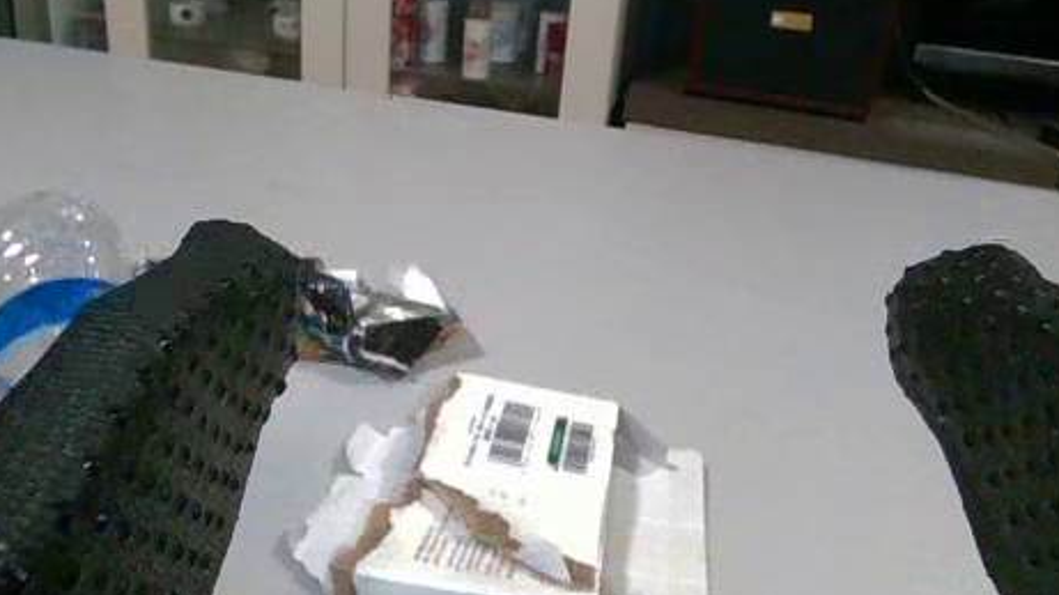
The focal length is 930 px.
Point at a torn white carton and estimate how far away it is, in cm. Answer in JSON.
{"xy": [518, 527], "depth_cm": 25.2}
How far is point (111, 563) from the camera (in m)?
0.063
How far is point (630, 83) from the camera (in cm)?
118.4
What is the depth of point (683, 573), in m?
0.268
